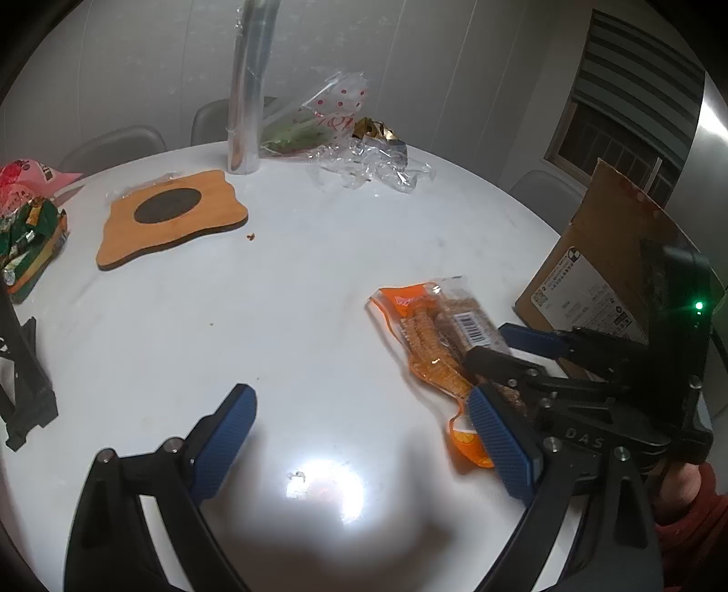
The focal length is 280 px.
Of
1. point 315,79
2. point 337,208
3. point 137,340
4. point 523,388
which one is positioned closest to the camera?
point 523,388

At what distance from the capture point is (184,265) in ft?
0.716

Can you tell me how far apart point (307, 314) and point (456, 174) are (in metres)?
0.564

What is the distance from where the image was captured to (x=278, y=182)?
0.364m

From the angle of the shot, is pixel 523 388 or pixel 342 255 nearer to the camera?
pixel 523 388

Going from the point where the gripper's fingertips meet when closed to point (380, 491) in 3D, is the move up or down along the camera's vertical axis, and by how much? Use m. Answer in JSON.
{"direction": "down", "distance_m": 0.070}

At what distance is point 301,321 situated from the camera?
0.677 ft

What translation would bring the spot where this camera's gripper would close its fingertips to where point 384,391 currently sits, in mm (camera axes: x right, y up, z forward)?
(15, -21, 50)

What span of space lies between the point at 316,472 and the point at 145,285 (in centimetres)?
21.0

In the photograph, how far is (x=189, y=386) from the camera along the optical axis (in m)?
0.150

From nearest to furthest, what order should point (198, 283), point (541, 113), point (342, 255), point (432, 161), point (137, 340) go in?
1. point (137, 340)
2. point (198, 283)
3. point (342, 255)
4. point (432, 161)
5. point (541, 113)

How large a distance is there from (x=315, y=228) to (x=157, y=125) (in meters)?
0.873

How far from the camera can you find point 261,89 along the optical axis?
0.293 m

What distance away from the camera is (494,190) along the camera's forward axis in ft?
1.915

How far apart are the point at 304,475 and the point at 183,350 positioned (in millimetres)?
117

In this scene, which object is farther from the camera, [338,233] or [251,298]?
[338,233]

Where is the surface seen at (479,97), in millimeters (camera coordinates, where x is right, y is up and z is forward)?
(660, 1191, 1141)

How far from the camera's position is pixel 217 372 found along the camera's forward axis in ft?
0.533

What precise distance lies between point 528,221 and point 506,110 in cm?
146.7

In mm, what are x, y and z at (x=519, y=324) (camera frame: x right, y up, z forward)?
(163, -16, 258)

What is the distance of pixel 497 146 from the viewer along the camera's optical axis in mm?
1517

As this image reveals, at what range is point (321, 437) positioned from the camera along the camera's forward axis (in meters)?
0.151

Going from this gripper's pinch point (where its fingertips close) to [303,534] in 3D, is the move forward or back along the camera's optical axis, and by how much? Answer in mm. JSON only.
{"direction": "back", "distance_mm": 21}

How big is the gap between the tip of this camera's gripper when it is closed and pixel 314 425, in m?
0.052

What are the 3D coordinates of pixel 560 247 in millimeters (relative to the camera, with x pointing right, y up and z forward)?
(179, 55, 201)

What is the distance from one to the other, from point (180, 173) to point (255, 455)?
44.8 cm

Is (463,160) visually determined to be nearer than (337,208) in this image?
No
